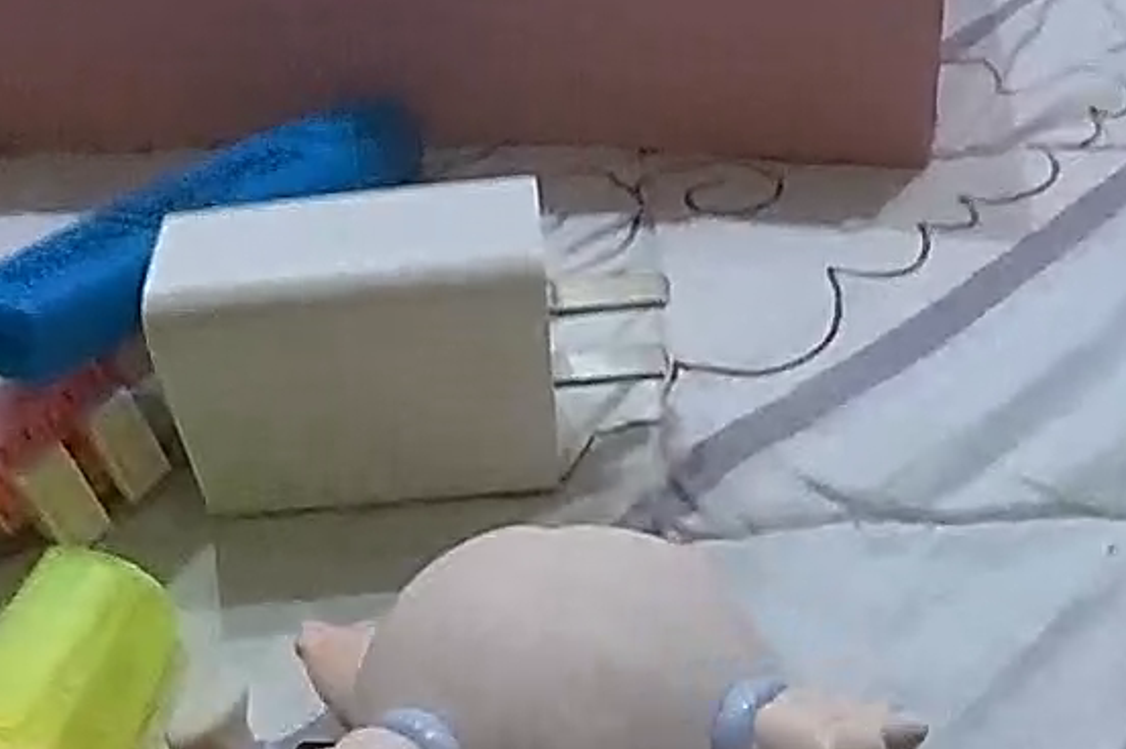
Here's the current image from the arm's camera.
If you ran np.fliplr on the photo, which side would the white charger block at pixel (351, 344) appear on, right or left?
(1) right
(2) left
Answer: (1) right
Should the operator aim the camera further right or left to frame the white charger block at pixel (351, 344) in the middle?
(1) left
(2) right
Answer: (1) left
